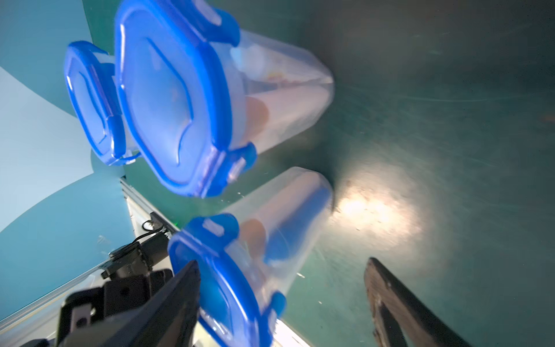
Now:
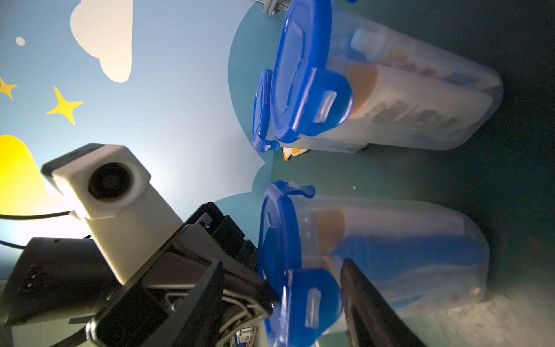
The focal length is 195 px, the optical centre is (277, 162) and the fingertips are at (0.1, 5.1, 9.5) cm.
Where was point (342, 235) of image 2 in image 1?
[265, 239]
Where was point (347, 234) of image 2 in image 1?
[268, 237]
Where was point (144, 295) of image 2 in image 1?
out of view
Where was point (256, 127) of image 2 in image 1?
[99, 137]
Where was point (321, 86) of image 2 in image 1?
[229, 161]
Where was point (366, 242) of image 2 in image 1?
[279, 232]
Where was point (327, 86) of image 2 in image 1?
[236, 158]
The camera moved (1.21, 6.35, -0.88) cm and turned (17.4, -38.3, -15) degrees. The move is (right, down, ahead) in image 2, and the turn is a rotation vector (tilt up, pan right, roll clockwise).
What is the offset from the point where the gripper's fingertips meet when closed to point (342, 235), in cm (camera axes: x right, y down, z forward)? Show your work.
In image 1: (265, 239)
Lens distortion: small
Without the rotation = (265, 239) rotated by (-17.4, 38.3, 15) degrees = (384, 358)
Parallax in y = 358 - 235 = 123 px
Pixels from centre = 358 - 162 = 196 px
Depth = (focal length · move down - pixels from centre · move ahead) / parallax = (195 · 6.35 - 196 · (-0.88)) / 123 = (1238.25 - (-172.48)) / 123 = 1410.73 / 123 = 11.5 cm
Right of the camera ≈ 3.8 cm
Down from the camera ≈ 4.0 cm
From the fingertips = (right, down, depth) - fingertips = (3.8, 4.0, 11.5) - (0.1, 5.1, 9.5) = (3.7, -1.1, 2.0) cm
If I closed now, would that point be between the fingertips? no
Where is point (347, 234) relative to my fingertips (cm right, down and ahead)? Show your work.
In image 1: (268, 237)
Lens distortion: small
Without the rotation = (268, 237) rotated by (-17.4, 38.3, 15) degrees = (389, 359)
Parallax in y = 359 - 234 = 125 px
Pixels from centre = 359 - 162 = 197 px
Depth = (focal length · move down - pixels from centre · move ahead) / parallax = (195 · 6.35 - 197 · (-0.88)) / 125 = (1238.25 - (-173.36)) / 125 = 1411.61 / 125 = 11.3 cm
Right of the camera ≈ 4.0 cm
Down from the camera ≈ 3.9 cm
From the fingertips = (right, down, depth) - fingertips = (4.0, 3.9, 11.3) - (0.1, 5.1, 9.5) = (3.9, -1.2, 1.8) cm
If I closed now, would that point be between the fingertips? no
